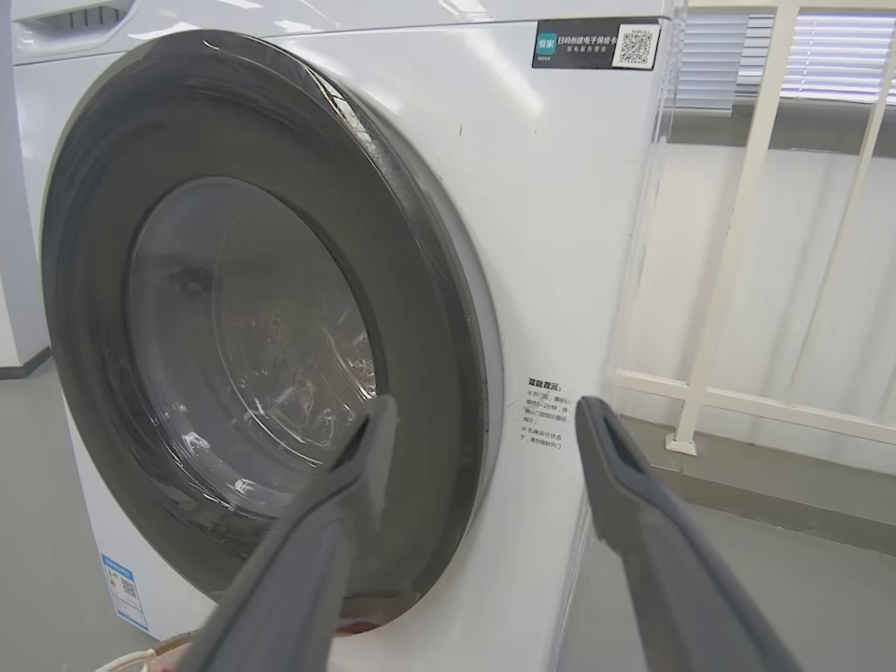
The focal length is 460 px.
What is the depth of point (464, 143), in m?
0.285
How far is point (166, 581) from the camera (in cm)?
55.9
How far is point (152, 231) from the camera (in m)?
0.415
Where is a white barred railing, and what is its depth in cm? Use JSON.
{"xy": [807, 280], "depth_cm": 112.6}
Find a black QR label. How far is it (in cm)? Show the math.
Location: (597, 44)
Opposite edges: (535, 43), (657, 43)
Size in pixels = 657 - 535 = 122 px
Actual size ≈ 6.6 cm
Depth = focal length × actual size / size in pixels = 460 × 6.6 / 122 = 24.9 cm
